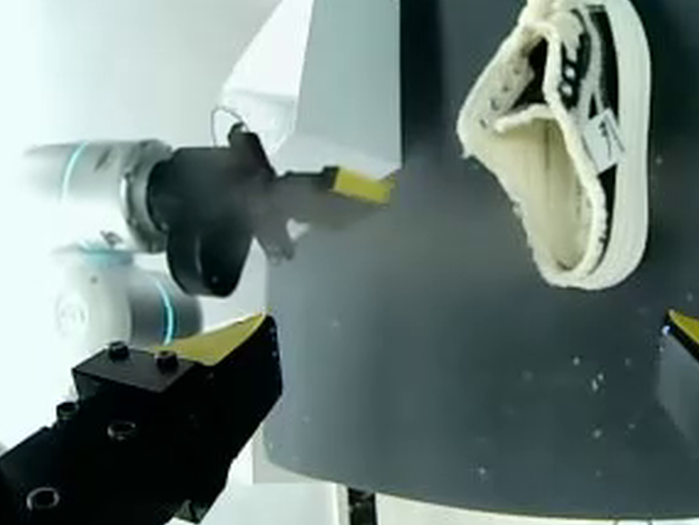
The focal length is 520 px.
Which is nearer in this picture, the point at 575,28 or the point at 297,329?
the point at 575,28

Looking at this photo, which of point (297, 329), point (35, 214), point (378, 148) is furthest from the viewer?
point (297, 329)

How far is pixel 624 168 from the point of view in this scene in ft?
1.00

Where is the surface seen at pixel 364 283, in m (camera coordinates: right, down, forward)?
(0.017, 0.025, 0.628)

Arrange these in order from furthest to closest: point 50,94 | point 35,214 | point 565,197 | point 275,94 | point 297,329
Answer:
point 50,94, point 275,94, point 297,329, point 35,214, point 565,197

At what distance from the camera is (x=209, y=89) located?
1.83 metres

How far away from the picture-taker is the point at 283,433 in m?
0.78

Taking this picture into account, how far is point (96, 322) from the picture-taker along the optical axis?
41.9 cm

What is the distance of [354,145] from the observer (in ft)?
1.87

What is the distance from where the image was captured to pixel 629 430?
0.31m

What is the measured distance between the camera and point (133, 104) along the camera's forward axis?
1.67 metres

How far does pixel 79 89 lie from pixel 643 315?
1800mm

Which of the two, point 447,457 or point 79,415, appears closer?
point 79,415

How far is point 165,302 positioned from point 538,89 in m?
0.39

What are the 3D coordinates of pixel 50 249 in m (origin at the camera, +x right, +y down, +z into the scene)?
(-0.286, 0.005, 0.434)

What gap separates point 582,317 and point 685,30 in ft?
0.76

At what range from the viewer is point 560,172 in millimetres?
351

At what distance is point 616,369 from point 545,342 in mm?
69

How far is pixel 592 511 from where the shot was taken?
12.63 inches

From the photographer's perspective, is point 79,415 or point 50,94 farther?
point 50,94

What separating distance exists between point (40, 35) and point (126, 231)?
1.61m

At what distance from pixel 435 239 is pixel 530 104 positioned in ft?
0.69

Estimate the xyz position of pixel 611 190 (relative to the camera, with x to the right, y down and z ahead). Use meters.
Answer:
(0.171, -0.044, 0.307)
